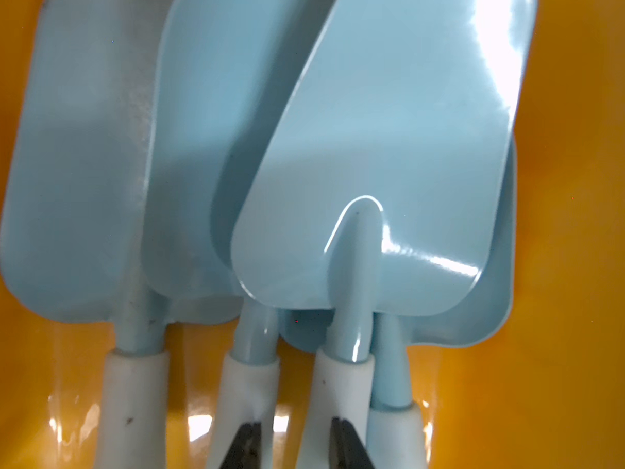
alignment offset from the gripper axis to the shovel at (73, 204)	left: 0.061 m; up: 0.053 m
approach-axis distance from the gripper tips to the shovel at (73, 204)	0.027 m
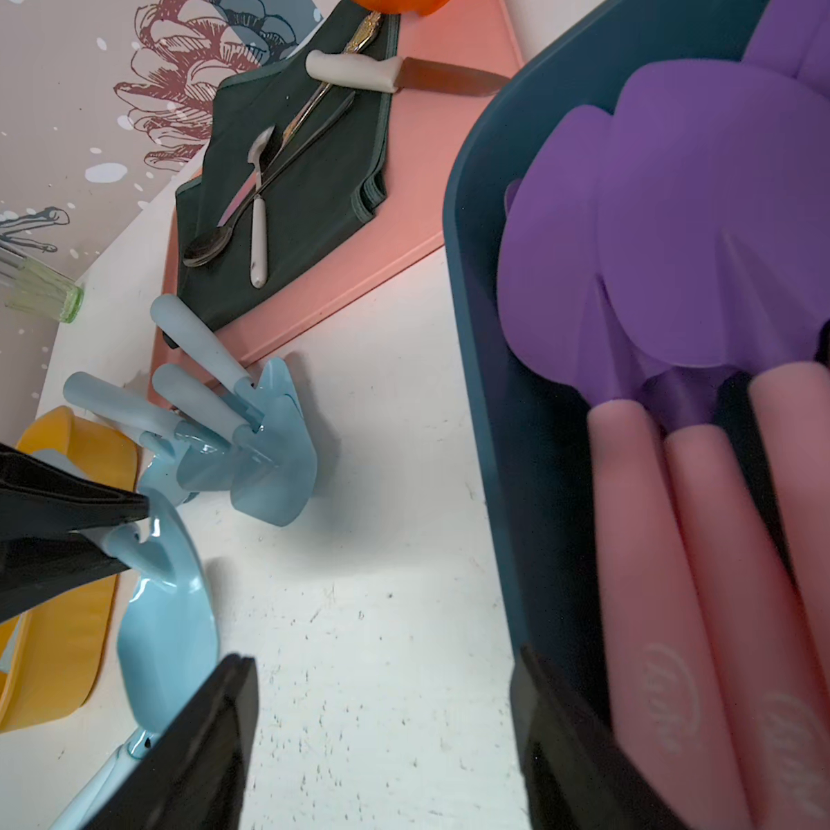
alignment offset from the gripper axis to the knife at (346, 70)	left: 0.028 m; up: 0.144 m
approach-axis distance from the gripper tips to the knife at (346, 70)	0.351 m
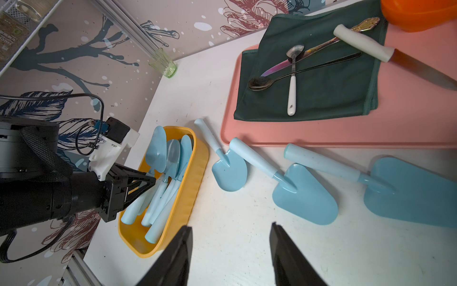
alignment offset from the gripper axis to the knife at (388, 54)	right: 0.249 m; up: 0.090 m
approach-axis distance from the gripper tips to the knife at (388, 54)	0.223 m
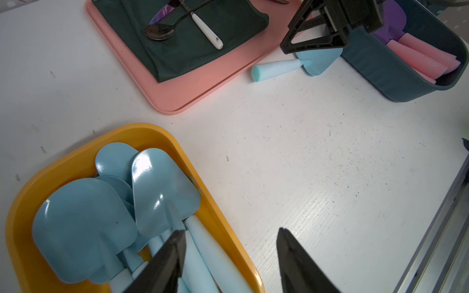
alignment offset from the gripper axis to the yellow box at (142, 135)	left: 0.105 m; up: 0.007 m
approach-axis distance from the gripper tips to the yellow box at (142, 135)	0.115 m
